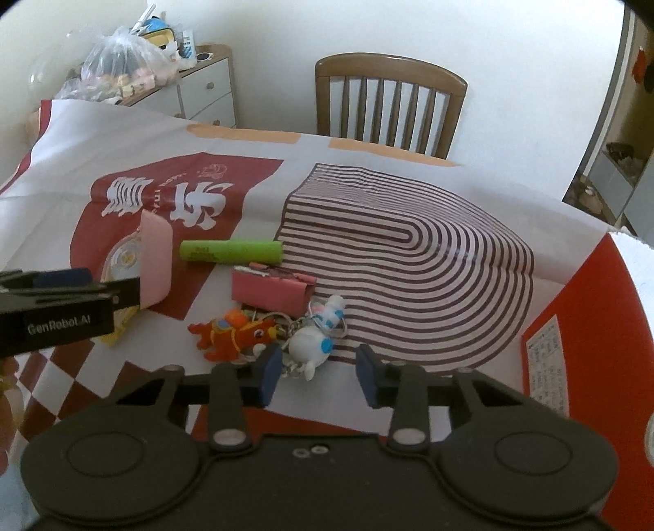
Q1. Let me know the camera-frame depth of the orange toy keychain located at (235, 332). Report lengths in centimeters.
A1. approx. 17.7 cm

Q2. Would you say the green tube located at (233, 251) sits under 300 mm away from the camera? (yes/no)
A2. yes

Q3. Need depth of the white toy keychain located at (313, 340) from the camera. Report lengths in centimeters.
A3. approx. 16.7 cm

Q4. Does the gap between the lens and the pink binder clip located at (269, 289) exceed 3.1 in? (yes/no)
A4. yes

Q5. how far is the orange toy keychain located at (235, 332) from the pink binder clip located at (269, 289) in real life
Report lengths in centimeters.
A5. approx. 3.5 cm

